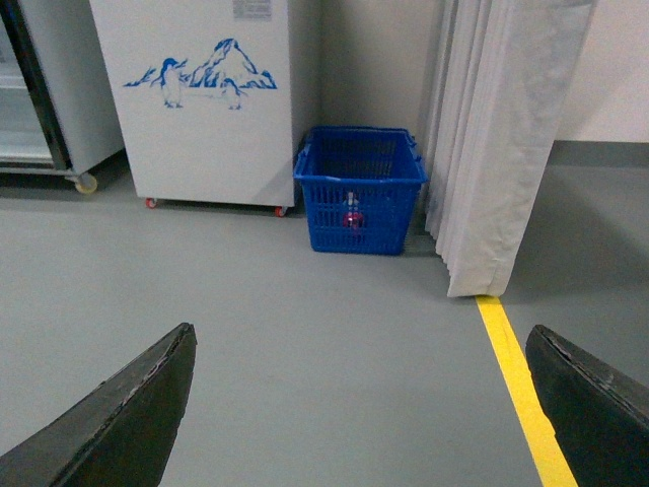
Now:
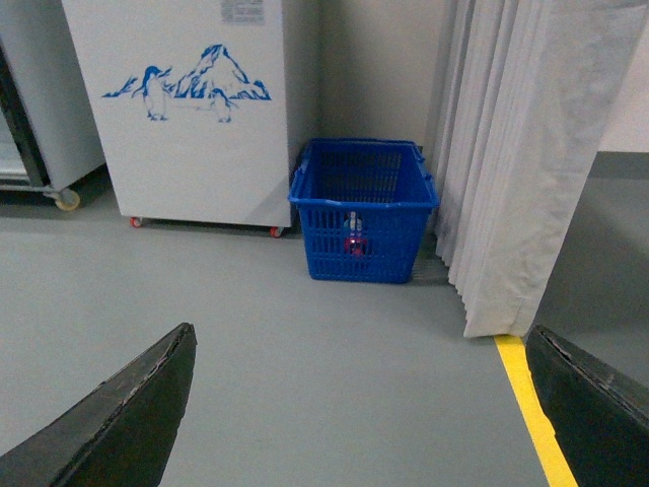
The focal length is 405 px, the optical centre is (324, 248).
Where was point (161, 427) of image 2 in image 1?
on the gripper
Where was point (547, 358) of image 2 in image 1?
on the gripper
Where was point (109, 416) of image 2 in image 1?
on the gripper
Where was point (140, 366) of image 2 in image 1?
on the gripper
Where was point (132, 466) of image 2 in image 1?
on the gripper
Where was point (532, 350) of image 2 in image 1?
on the gripper
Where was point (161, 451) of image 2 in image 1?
on the gripper
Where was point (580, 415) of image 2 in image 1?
on the gripper
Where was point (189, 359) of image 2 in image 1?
on the gripper
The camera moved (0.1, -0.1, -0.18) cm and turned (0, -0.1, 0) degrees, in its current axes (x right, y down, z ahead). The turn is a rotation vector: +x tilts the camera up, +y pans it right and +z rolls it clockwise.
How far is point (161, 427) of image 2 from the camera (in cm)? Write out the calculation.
Same point in image 1: it moves with the camera, so can't triangulate
Depth by eye ~ 8.4 cm
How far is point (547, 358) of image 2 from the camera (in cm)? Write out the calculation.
Same point in image 1: it moves with the camera, so can't triangulate
Depth by eye ~ 9.1 cm
